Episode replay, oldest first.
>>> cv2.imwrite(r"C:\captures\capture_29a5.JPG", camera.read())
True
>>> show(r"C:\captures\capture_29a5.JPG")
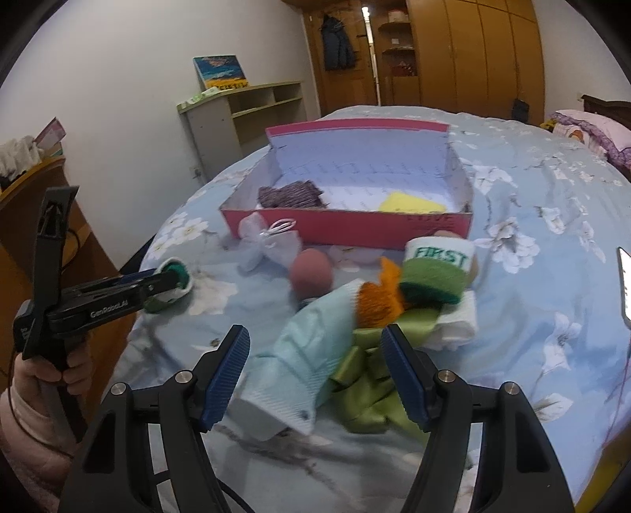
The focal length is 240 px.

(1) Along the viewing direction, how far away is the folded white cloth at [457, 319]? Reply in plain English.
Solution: I'd estimate 13.8 cm.
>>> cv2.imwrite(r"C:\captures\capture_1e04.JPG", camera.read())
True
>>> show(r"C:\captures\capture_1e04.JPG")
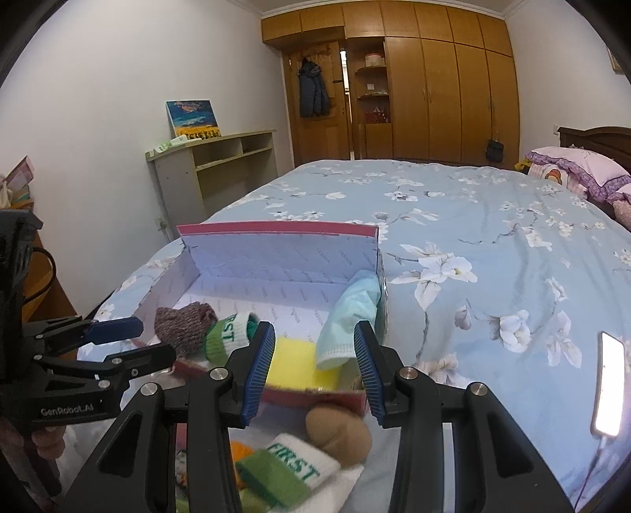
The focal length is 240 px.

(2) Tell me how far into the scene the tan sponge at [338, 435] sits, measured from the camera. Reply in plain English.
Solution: Estimated at 13.7 cm.
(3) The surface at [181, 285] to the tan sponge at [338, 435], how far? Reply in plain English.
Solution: Straight line: 30.0 cm.
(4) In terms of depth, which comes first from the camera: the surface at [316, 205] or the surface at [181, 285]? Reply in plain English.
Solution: The surface at [181, 285] sits closer.
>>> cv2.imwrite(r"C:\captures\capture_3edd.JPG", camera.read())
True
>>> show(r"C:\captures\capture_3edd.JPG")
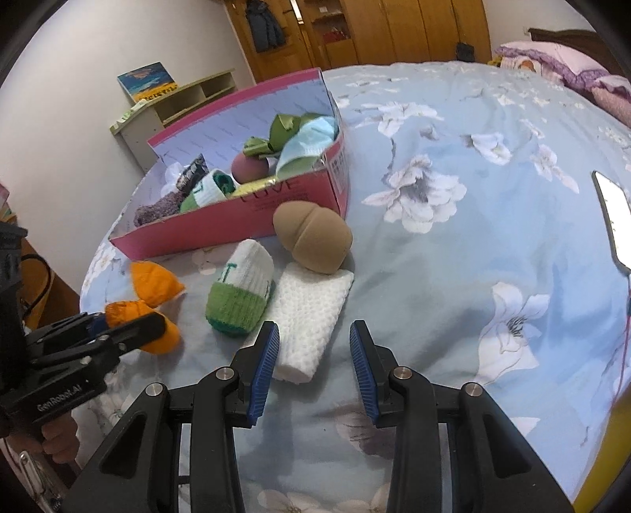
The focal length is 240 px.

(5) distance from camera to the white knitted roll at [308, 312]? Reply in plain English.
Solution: Roughly 13.3 cm.
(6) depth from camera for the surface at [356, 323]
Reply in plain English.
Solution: 11.5 cm, roughly.
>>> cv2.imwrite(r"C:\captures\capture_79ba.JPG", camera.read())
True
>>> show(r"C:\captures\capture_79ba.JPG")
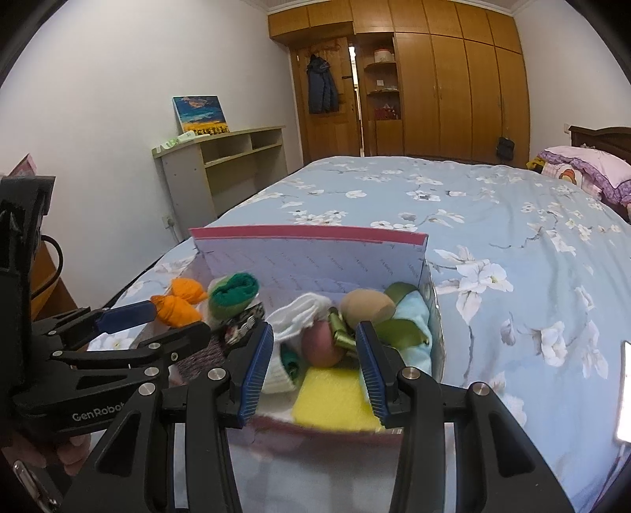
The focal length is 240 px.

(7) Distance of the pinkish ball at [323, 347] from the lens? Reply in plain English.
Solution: I'd estimate 18.5 cm.
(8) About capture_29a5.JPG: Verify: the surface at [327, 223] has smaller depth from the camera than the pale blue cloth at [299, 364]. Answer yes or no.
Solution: no
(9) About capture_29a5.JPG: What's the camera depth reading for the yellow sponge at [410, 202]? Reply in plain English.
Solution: It's roughly 25.1 cm from the lens.
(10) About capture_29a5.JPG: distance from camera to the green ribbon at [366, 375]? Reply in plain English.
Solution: Looks like 14.3 cm.
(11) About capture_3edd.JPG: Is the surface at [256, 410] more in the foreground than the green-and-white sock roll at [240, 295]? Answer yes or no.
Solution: yes
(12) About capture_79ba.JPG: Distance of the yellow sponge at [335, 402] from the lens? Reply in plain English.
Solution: Roughly 15.9 cm.
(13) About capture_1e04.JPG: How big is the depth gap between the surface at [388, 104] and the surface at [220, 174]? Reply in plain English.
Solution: 63.0 cm behind.
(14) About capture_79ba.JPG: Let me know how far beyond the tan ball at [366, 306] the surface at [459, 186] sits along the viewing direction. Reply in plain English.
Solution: Around 48.3 cm deeper.
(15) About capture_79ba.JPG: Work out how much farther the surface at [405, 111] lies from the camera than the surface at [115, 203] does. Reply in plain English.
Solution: Depth difference is 118.2 cm.
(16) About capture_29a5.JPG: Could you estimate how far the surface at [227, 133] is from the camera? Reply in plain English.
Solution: Roughly 124.9 cm.
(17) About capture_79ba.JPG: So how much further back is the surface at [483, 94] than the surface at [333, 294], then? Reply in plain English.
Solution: It's 141.4 cm deeper.
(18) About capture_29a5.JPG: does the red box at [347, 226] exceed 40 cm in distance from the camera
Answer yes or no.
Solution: no
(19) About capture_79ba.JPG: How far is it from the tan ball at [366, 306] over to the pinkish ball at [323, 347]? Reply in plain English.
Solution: approx 4.8 cm
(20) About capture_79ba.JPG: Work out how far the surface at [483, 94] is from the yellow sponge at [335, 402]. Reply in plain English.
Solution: That's roughly 311.8 cm.
